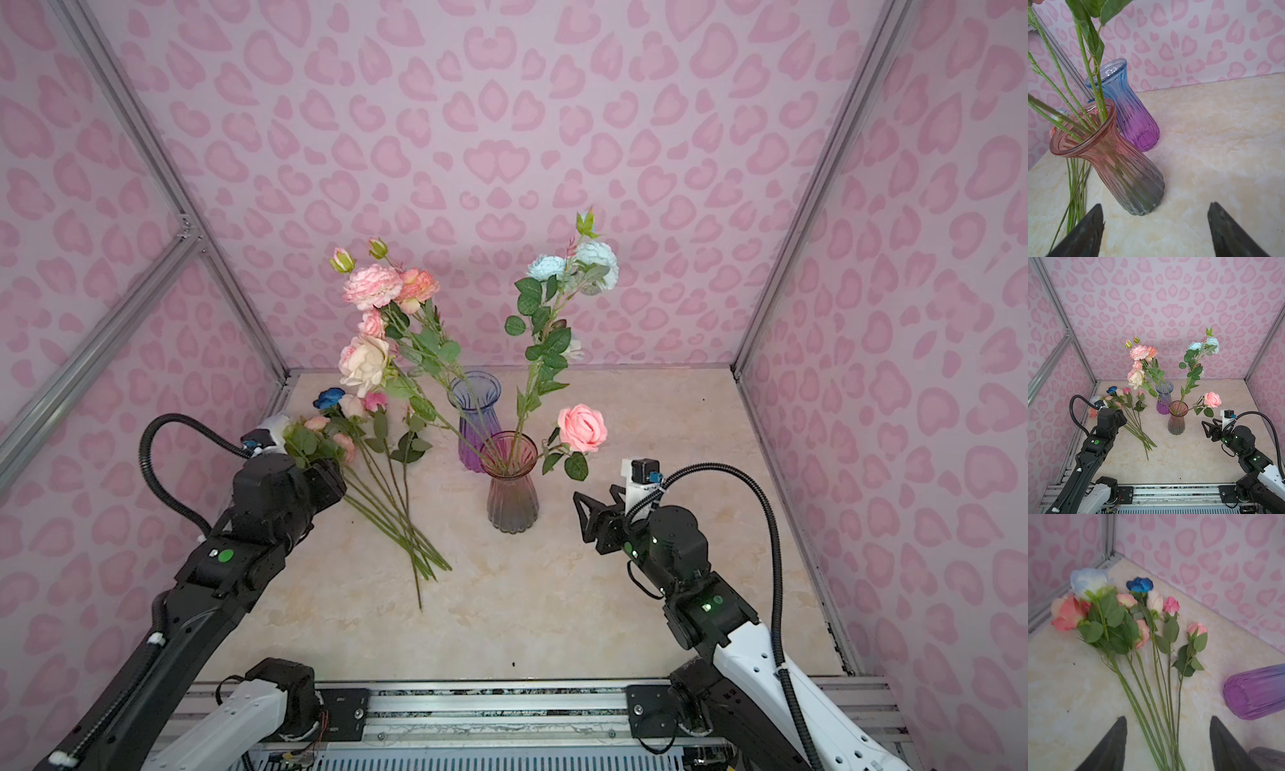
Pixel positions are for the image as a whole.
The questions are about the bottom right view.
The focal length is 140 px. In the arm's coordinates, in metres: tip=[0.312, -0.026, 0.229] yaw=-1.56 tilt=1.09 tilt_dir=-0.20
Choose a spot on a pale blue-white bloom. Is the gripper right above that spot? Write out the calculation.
Pale blue-white bloom: at (1088, 581)
Where the gripper would land: (1123, 736)
Offset right in the image ≈ -0.120 m
Offset up in the image ≈ 0.241 m
Image right, in the arm's axes = (cos(yaw), sin(yaw)) = (cos(-1.56), sin(-1.56)) = (0.011, -1.000)
Image up, in the arm's axes = (-sin(yaw), cos(yaw)) = (1.000, 0.011)
Move = offset right · image right + offset up · image up = -0.120 · (0.011, -1.000) + 0.241 · (1.000, 0.011) = (0.240, 0.123) m
Target = tip + move = (0.312, -0.026) + (0.240, 0.123) = (0.552, 0.097) m
Length of the move = √(0.240² + 0.123²) = 0.270 m
Lined up (within 0.02 m)? 0.270 ≥ 0.02, so no
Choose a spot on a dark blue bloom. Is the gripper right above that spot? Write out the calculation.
Dark blue bloom: at (1139, 585)
Where the gripper would land: (1123, 736)
Offset right in the image ≈ -0.019 m (measured in the arm's xy plane; from this camera angle, the point appears right of the landing spot)
Offset up in the image ≈ 0.332 m
Image right, in the arm's axes = (cos(yaw), sin(yaw)) = (cos(-1.56), sin(-1.56)) = (0.011, -1.000)
Image up, in the arm's axes = (-sin(yaw), cos(yaw)) = (1.000, 0.011)
Move = offset right · image right + offset up · image up = -0.019 · (0.011, -1.000) + 0.332 · (1.000, 0.011) = (0.332, 0.023) m
Target = tip + move = (0.312, -0.026) + (0.332, 0.023) = (0.644, -0.003) m
Length of the move = √(0.332² + 0.023²) = 0.333 m
Lined up (within 0.02 m)? 0.333 ≥ 0.02, so no
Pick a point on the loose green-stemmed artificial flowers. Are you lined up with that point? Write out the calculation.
Loose green-stemmed artificial flowers: at (1140, 638)
Where the gripper would land: (1123, 736)
Offset right in the image ≈ 0.003 m
Offset up in the image ≈ 0.182 m
Image right, in the arm's axes = (cos(yaw), sin(yaw)) = (cos(-1.56), sin(-1.56)) = (0.011, -1.000)
Image up, in the arm's axes = (-sin(yaw), cos(yaw)) = (1.000, 0.011)
Move = offset right · image right + offset up · image up = 0.003 · (0.011, -1.000) + 0.182 · (1.000, 0.011) = (0.182, -0.001) m
Target = tip + move = (0.312, -0.026) + (0.182, -0.001) = (0.494, -0.027) m
Length of the move = √(0.182² + (-0.001)²) = 0.182 m
Lined up (within 0.02 m)? 0.182 ≥ 0.02, so no
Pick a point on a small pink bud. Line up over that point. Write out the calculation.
Small pink bud: at (1200, 630)
Where the gripper would land: (1123, 736)
Offset right in the image ≈ 0.169 m
Offset up in the image ≈ 0.242 m
Image right, in the arm's axes = (cos(yaw), sin(yaw)) = (cos(-1.56), sin(-1.56)) = (0.011, -1.000)
Image up, in the arm's axes = (-sin(yaw), cos(yaw)) = (1.000, 0.011)
Move = offset right · image right + offset up · image up = 0.169 · (0.011, -1.000) + 0.242 · (1.000, 0.011) = (0.244, -0.166) m
Target = tip + move = (0.312, -0.026) + (0.244, -0.166) = (0.556, -0.192) m
Length of the move = √(0.244² + (-0.166)²) = 0.295 m
Lined up to begin with (within 0.02 m)? 0.295 ≥ 0.02, so no
